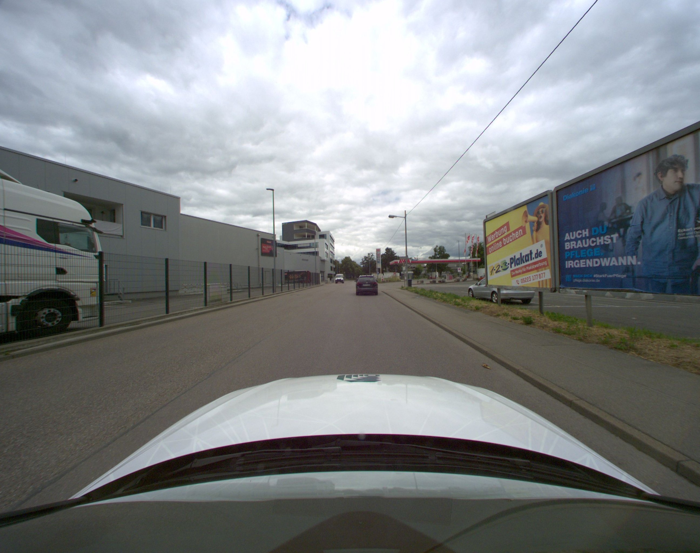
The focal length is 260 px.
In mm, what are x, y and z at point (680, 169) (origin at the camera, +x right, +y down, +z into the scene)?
(5337, -1714, 4295)

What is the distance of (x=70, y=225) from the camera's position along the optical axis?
23.7ft

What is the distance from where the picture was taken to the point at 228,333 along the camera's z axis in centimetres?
727

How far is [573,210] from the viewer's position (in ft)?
21.1

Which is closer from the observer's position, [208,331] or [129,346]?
[129,346]

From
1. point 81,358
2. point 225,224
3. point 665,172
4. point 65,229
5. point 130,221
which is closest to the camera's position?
point 665,172

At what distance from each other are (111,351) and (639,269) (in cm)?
1079

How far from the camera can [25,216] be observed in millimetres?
6302

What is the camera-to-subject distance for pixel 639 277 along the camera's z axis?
494cm

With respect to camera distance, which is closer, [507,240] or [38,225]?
[38,225]

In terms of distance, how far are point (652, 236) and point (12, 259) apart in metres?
13.3

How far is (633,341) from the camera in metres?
4.83

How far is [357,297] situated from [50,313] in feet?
49.1

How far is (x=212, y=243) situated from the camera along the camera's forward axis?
3589cm

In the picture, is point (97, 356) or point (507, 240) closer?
point (97, 356)

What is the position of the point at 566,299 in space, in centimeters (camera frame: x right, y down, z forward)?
(1194, 138, 1477)

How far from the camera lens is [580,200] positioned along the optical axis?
6.20 meters

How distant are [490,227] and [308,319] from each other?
7924 millimetres

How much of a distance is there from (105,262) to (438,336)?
375 inches

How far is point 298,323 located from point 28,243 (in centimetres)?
687

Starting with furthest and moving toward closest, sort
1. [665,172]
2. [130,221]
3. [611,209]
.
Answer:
[130,221]
[611,209]
[665,172]

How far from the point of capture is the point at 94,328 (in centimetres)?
735

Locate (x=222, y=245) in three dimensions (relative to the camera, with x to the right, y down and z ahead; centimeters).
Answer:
(-1893, -415, 3752)
